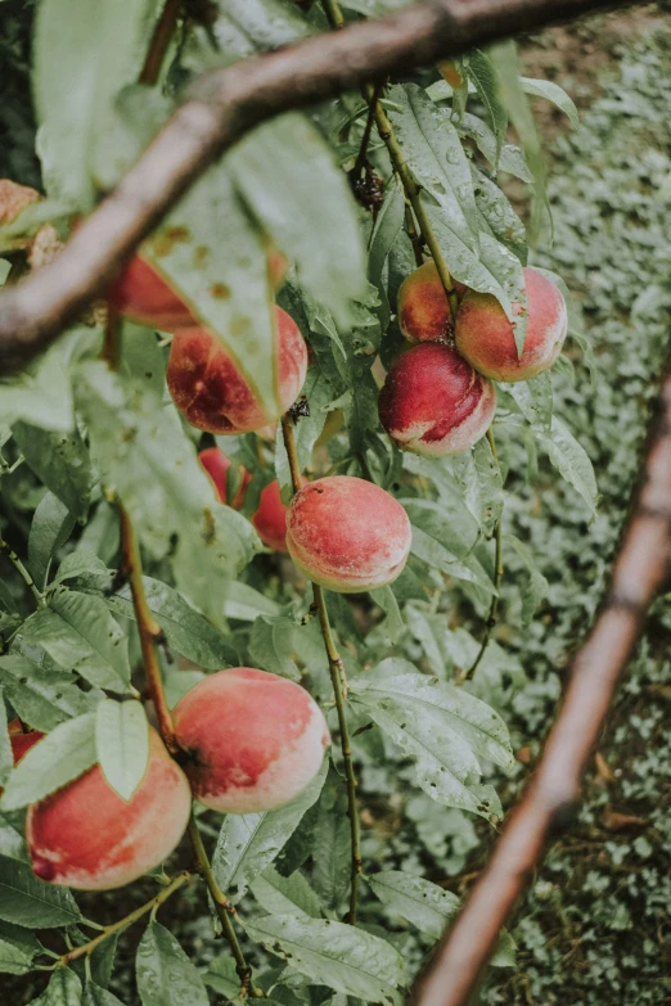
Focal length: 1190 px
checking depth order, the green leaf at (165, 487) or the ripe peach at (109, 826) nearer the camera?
the green leaf
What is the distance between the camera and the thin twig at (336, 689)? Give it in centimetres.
63.7 centimetres
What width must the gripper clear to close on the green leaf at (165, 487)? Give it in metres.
0.028 metres
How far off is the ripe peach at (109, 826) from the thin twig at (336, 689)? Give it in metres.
0.204 metres
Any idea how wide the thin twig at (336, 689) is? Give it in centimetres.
0.4 centimetres
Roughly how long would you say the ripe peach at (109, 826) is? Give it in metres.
0.067 metres
